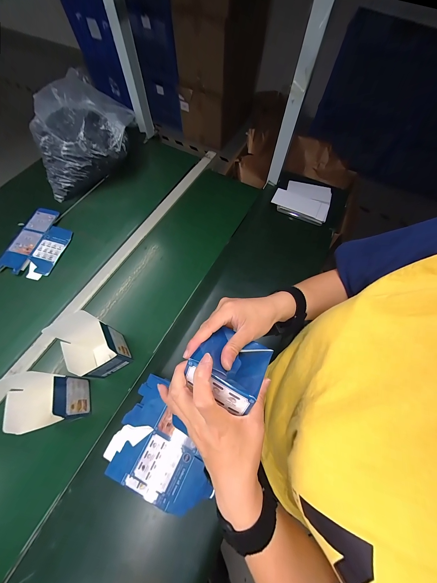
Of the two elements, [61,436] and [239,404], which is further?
[61,436]

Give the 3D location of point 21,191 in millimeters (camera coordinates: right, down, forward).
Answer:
(-615, -310, 666)

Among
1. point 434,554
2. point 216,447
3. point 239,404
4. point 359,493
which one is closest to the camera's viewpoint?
point 434,554

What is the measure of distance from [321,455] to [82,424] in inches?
21.40

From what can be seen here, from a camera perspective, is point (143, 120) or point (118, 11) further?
point (143, 120)

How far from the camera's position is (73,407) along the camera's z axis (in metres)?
0.436

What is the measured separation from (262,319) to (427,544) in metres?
0.200

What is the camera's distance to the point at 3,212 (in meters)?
0.654

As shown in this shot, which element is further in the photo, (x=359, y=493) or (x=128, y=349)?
(x=128, y=349)

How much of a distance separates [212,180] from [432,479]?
2.679 feet

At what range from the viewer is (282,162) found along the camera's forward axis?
93.6 centimetres

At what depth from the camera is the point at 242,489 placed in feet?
0.671

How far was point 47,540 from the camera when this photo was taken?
1.294 feet

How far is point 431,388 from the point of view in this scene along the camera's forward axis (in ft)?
0.517

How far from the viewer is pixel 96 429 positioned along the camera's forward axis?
506mm

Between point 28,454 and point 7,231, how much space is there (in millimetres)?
621

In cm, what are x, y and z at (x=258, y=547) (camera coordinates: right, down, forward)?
(3.7, 23.7, 19.8)

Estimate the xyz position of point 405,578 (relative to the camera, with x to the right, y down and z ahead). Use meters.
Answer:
(0.109, 0.168, 0.125)

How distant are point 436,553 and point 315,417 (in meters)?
0.093

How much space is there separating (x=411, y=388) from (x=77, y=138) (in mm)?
928

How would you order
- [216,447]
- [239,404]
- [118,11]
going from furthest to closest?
[118,11]
[239,404]
[216,447]

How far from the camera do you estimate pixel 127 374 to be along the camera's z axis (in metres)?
0.537

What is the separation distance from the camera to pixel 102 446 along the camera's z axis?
46.7 centimetres
